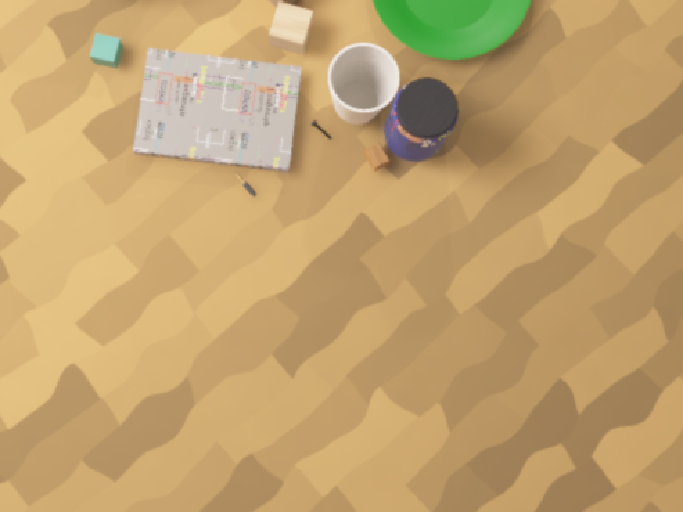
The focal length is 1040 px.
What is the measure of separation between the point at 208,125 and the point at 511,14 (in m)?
0.424

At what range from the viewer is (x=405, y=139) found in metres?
1.255

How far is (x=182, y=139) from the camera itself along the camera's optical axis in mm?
1320

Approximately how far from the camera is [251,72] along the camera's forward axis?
4.381 ft

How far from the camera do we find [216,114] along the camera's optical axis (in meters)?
1.326

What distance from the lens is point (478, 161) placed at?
1.359 m

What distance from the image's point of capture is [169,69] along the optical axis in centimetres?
132.9

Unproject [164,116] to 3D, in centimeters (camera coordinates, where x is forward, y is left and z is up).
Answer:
(132.2, 22.8, 17.9)

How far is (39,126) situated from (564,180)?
0.687 m

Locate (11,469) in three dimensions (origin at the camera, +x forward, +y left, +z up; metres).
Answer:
(1.280, 0.410, -0.267)

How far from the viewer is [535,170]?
4.469ft

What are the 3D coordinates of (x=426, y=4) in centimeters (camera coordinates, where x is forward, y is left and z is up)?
(137.6, -11.2, 33.3)

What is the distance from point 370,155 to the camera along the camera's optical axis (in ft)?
4.351

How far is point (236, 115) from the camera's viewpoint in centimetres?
132.7
